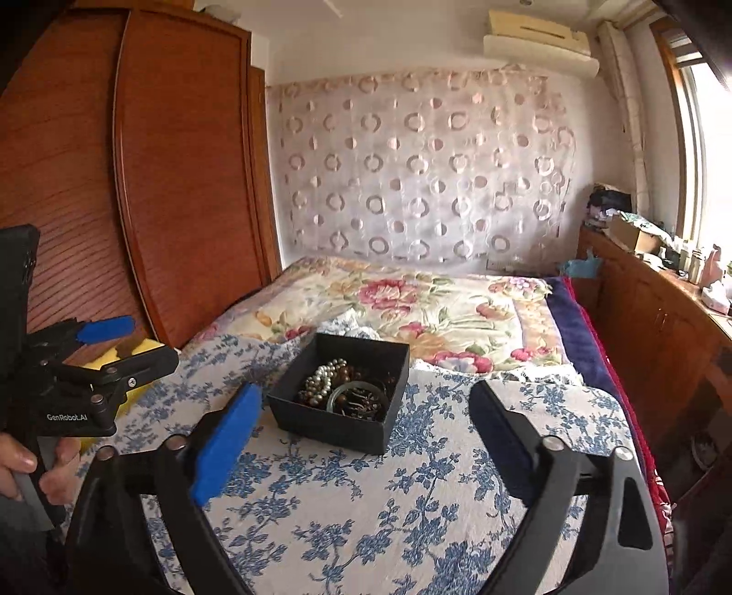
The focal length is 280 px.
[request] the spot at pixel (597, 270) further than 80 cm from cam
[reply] yes
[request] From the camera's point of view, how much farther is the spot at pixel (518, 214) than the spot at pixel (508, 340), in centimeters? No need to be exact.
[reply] Estimated 86 cm.
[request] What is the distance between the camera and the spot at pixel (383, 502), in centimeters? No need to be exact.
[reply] Depth: 21 cm.
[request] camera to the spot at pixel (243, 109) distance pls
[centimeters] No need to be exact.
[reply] I'd estimate 101 cm.
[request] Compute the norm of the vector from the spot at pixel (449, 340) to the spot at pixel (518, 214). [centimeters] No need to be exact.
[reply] About 140 cm, straight-line.
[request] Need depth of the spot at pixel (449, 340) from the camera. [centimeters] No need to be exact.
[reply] Depth: 89 cm.
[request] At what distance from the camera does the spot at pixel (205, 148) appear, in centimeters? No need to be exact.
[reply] Its depth is about 89 cm.
